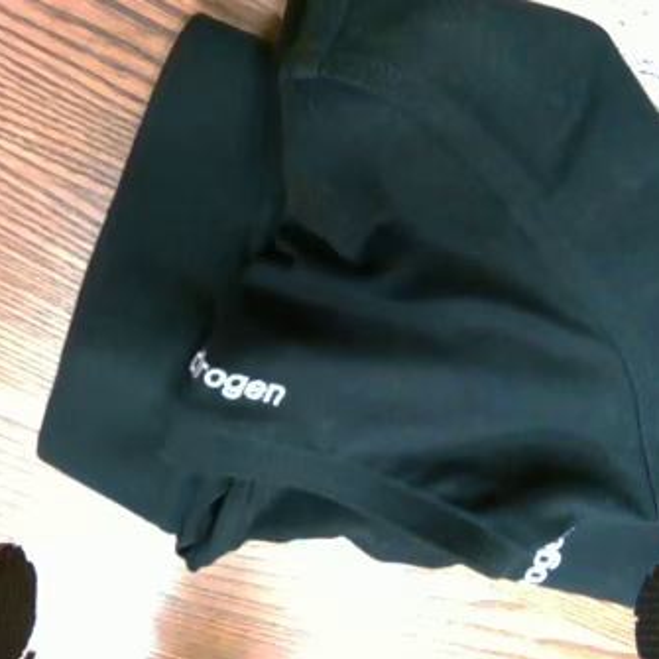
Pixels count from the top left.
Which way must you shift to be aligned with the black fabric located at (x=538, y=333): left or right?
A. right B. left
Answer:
A
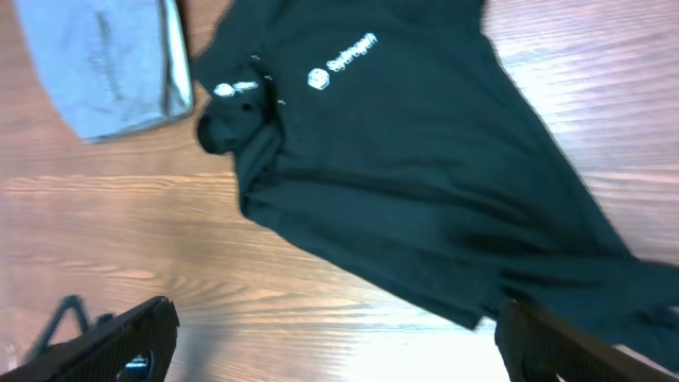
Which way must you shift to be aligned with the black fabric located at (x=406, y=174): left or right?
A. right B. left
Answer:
A
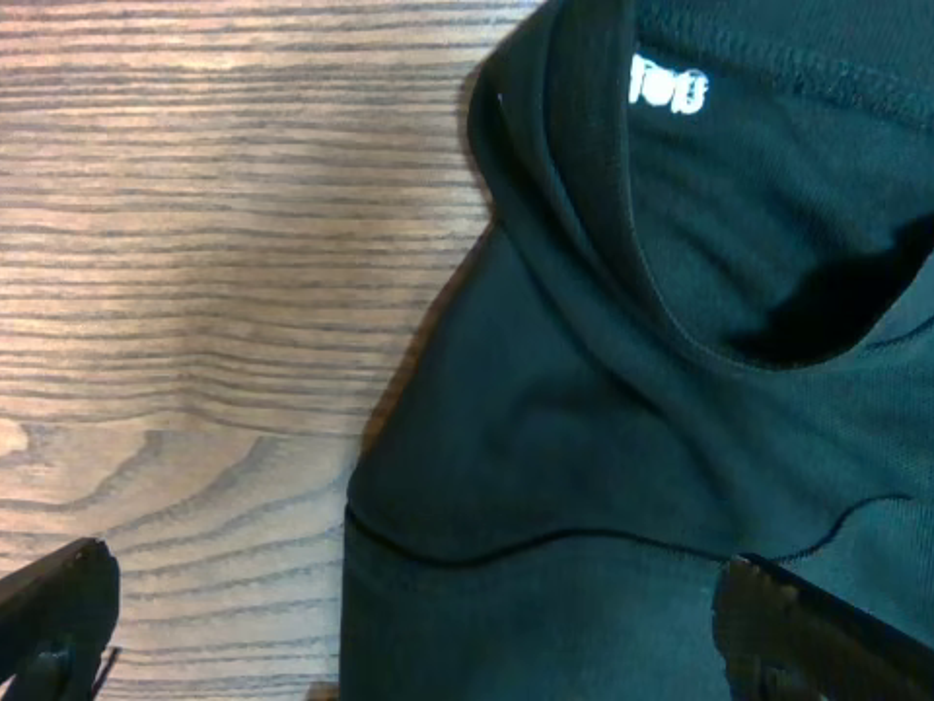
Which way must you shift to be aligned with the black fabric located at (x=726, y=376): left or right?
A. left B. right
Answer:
B
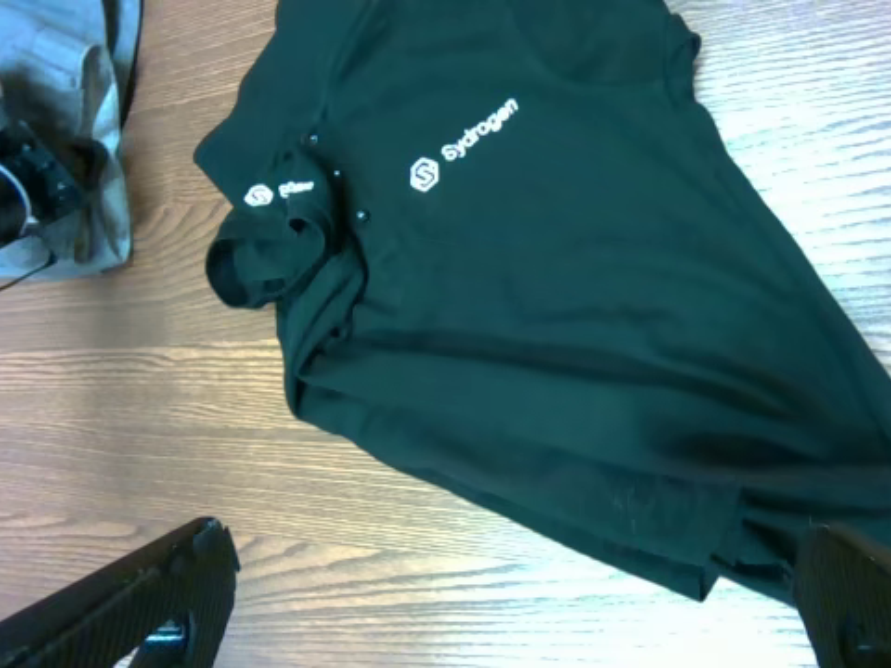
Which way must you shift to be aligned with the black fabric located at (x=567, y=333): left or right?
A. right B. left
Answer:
A
